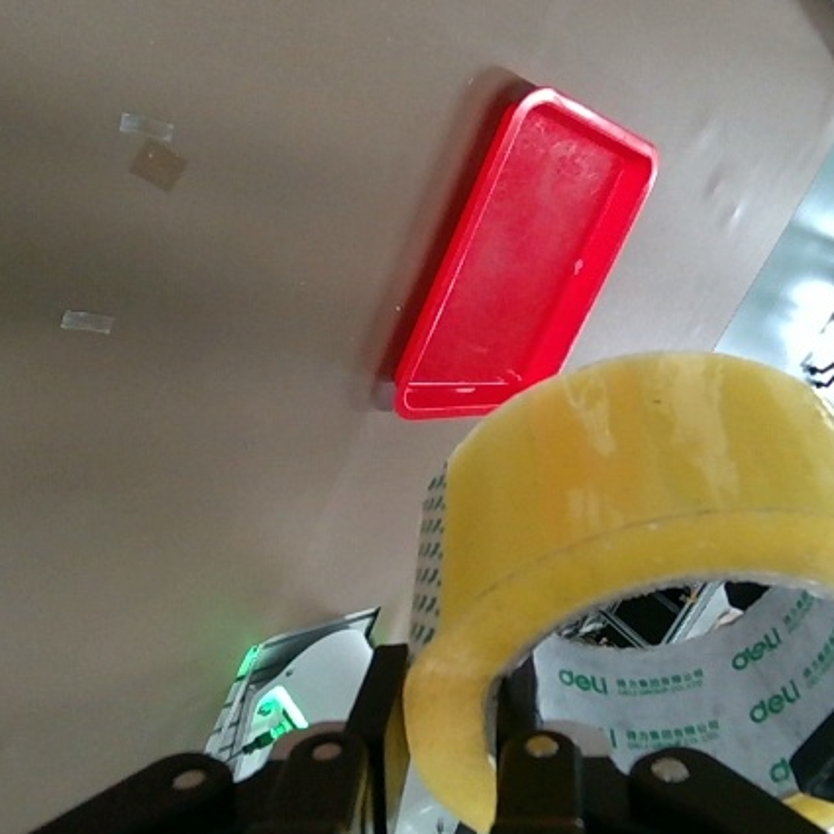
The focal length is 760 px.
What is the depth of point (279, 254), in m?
0.585
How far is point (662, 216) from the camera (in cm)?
99.5
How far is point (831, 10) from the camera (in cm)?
103.1
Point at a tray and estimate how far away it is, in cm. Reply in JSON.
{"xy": [564, 181], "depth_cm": 78.9}
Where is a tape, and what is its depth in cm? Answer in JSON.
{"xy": [634, 475], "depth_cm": 12.9}
